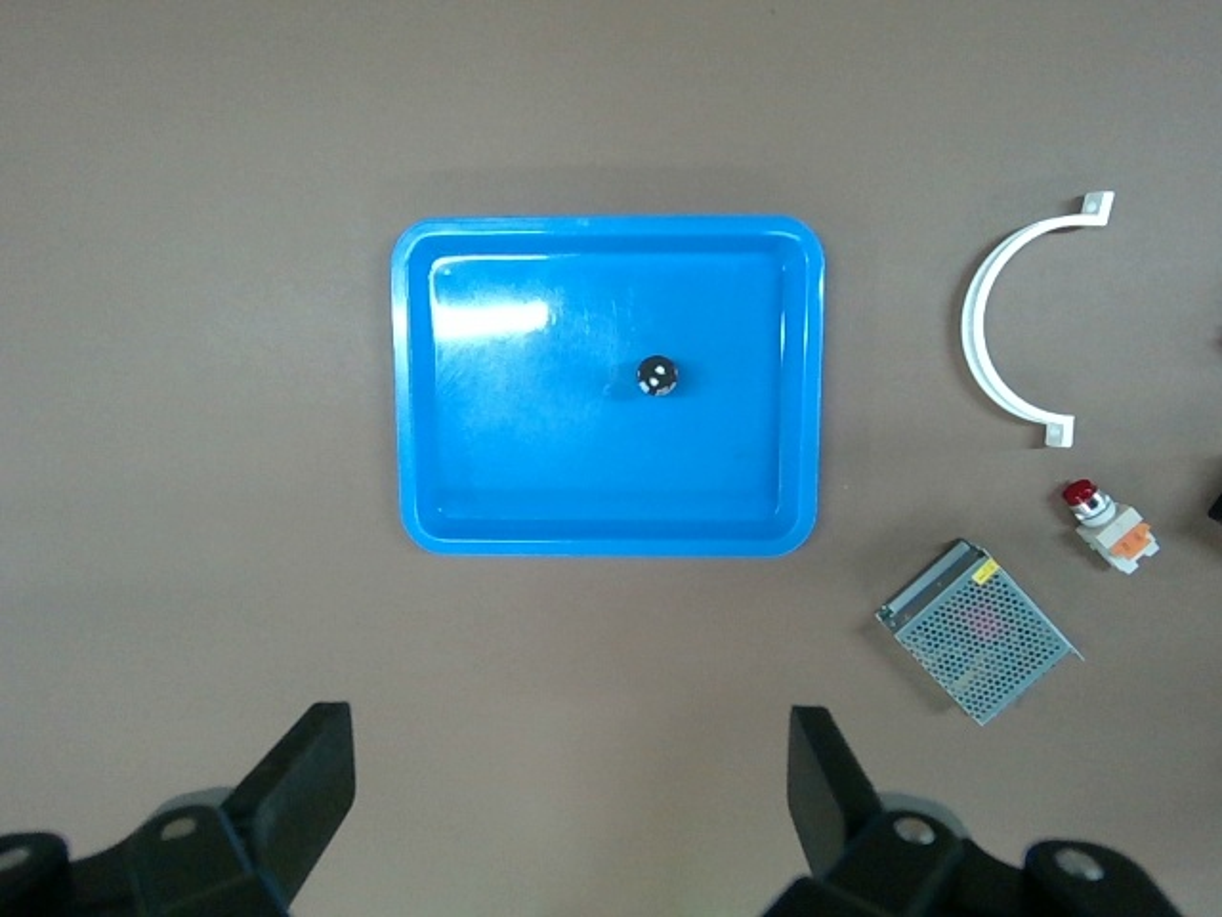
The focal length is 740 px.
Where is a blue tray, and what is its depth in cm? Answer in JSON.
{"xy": [537, 447], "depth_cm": 61.7}
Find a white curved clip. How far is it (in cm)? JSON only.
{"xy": [1096, 205], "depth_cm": 57.5}
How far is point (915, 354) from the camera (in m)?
0.603
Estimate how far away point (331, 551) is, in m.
0.631
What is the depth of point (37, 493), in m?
0.626
